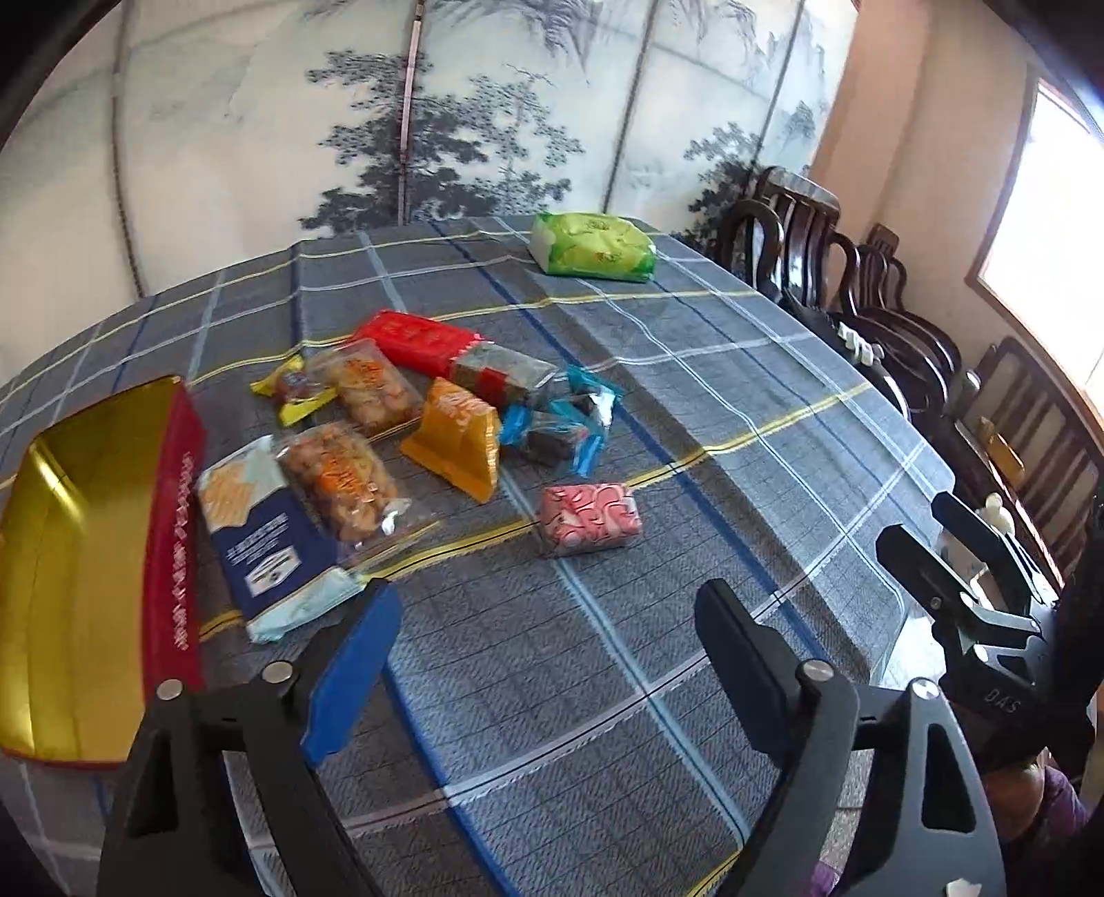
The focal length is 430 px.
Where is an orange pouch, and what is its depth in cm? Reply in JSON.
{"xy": [460, 439], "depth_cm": 23.1}
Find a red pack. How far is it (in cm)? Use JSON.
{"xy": [420, 339], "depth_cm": 30.6}
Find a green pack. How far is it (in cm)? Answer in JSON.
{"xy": [593, 246], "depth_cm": 42.7}
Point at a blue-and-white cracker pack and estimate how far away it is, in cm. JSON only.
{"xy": [264, 539], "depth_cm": 17.7}
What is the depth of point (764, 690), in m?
0.065
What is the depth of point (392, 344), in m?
0.299
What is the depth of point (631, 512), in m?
0.217
